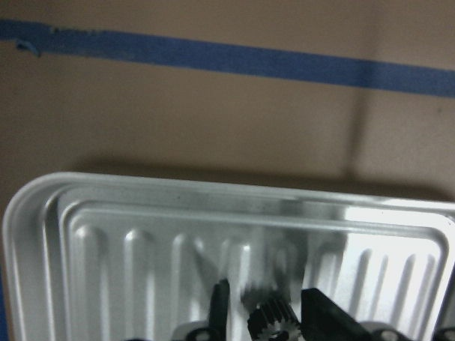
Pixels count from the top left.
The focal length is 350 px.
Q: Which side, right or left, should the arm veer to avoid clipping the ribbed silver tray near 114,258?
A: right
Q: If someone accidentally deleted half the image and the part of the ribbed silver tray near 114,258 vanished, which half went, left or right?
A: left
